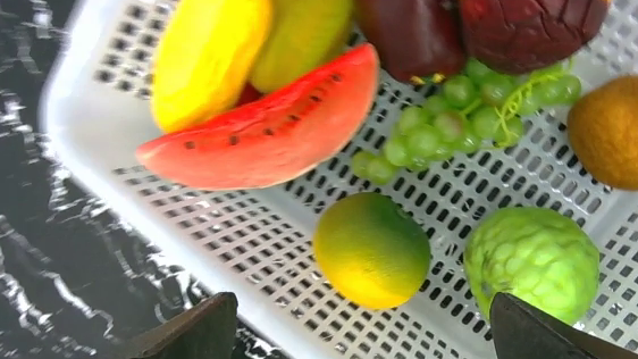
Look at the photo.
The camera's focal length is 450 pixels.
**The watermelon slice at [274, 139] is the target. Which way does the green round fruit at [530, 253] have to move in the image to reach it, right or left? Answer in JSON.**
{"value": "left"}

**As the frame is displayed, does the green round fruit at [530, 253] sit down or up from the watermelon slice? Answer in JSON.**
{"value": "down"}

